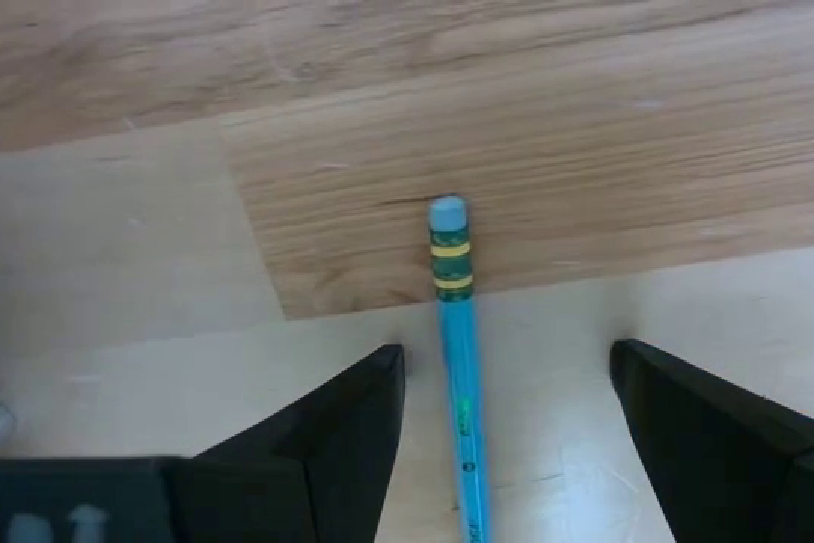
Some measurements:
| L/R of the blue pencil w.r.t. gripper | left |
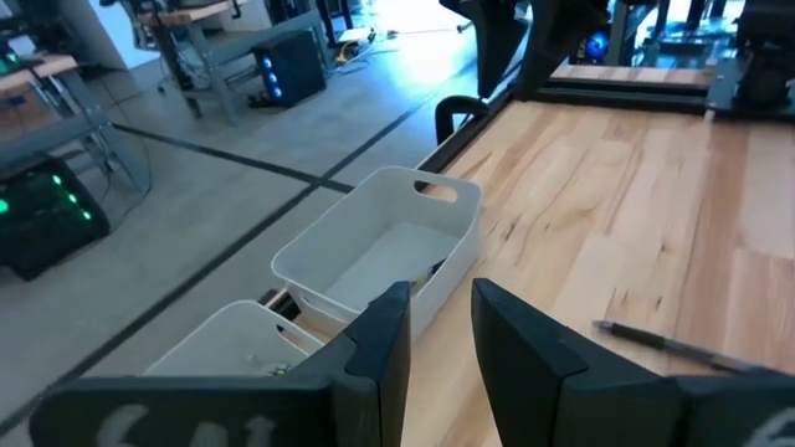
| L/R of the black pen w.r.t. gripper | right |
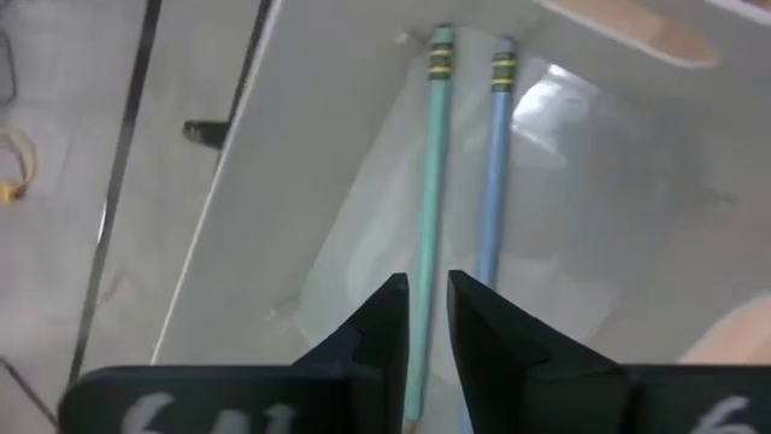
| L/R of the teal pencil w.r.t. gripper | right |
